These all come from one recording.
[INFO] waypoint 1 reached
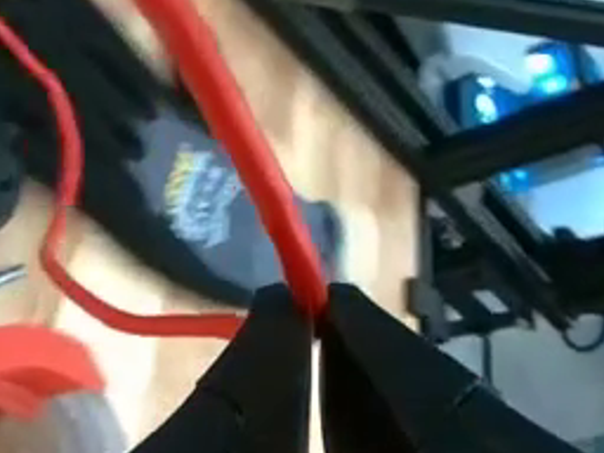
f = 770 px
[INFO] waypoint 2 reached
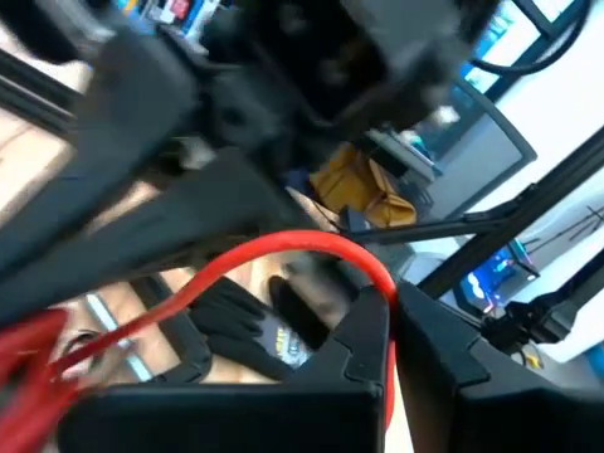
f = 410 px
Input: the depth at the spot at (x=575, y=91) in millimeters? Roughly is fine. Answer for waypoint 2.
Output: 2741mm
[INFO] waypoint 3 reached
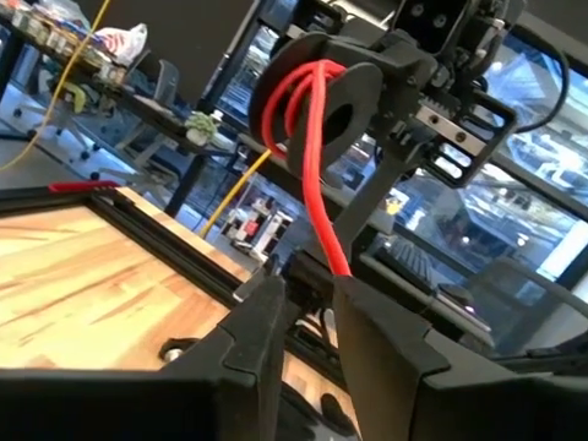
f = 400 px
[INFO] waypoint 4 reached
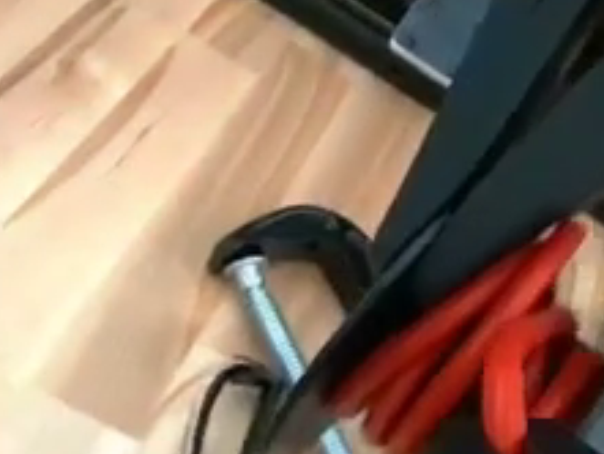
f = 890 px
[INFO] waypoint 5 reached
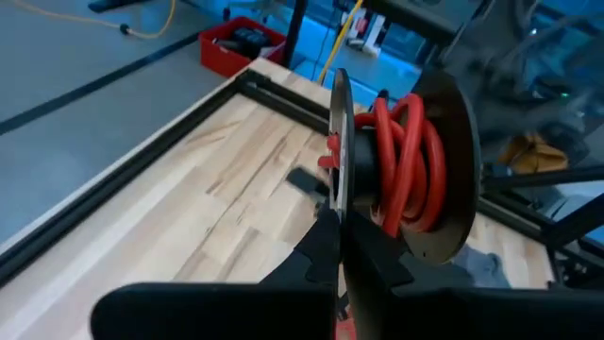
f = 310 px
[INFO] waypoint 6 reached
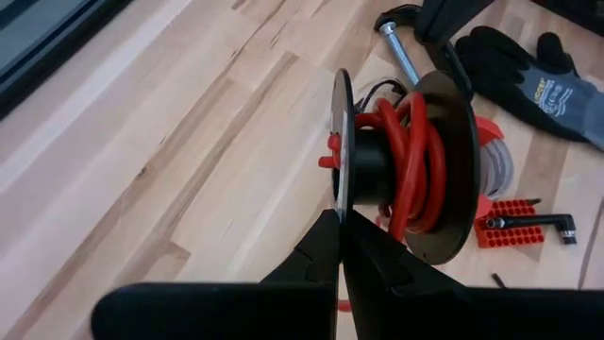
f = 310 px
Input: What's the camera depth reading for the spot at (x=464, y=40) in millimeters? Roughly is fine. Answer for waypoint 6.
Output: 379mm
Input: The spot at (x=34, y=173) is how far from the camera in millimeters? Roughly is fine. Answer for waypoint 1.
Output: 284mm
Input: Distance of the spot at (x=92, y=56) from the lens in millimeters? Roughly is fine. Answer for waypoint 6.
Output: 325mm
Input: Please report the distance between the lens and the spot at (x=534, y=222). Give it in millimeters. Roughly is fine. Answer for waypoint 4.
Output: 120mm
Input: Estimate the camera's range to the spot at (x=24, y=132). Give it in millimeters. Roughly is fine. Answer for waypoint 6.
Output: 292mm
